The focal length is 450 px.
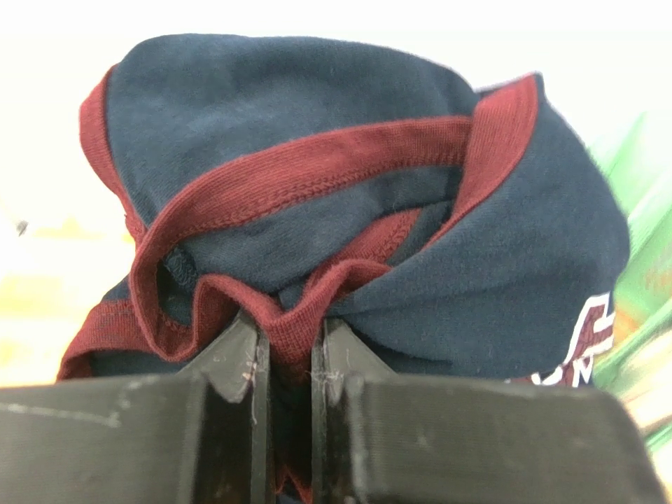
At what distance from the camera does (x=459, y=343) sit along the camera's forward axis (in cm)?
11.6

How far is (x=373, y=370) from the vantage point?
0.269ft

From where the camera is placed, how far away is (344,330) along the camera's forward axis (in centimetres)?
10.4

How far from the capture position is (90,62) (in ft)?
1.887

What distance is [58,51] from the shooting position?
22.35 inches

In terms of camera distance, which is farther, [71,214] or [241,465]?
[71,214]

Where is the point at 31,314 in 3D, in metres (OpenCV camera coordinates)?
(-0.509, 0.105, 0.708)

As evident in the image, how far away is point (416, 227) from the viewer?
12.2 cm

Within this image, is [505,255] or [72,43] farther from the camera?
[72,43]

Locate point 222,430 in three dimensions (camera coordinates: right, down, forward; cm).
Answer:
(-1.1, 1.7, 4.2)

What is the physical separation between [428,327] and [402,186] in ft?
0.129

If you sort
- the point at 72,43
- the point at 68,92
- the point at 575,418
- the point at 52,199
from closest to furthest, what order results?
1. the point at 575,418
2. the point at 72,43
3. the point at 68,92
4. the point at 52,199

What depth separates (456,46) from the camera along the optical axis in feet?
1.680

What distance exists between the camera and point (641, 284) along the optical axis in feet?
2.125

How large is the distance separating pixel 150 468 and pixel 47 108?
2.540ft

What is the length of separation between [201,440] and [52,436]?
1.1 centimetres

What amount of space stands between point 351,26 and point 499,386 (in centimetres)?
54.1

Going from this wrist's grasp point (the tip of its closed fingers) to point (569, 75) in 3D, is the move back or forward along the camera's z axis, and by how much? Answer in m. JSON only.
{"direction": "forward", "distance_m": 0.374}

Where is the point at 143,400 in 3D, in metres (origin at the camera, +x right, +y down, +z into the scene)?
(-0.014, 0.011, 0.032)

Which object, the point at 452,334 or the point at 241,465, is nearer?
the point at 241,465

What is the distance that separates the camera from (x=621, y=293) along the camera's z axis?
2.204 feet

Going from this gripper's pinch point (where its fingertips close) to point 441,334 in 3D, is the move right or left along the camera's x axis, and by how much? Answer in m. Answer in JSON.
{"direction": "right", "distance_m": 0.039}

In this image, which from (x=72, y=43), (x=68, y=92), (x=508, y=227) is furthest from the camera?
(x=68, y=92)

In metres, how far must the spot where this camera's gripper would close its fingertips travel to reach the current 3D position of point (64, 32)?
0.600

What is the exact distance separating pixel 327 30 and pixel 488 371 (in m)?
0.487

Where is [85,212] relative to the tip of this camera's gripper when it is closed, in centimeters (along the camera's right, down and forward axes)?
(-45.6, -9.1, 65.6)

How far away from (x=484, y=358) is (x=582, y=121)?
0.544 m
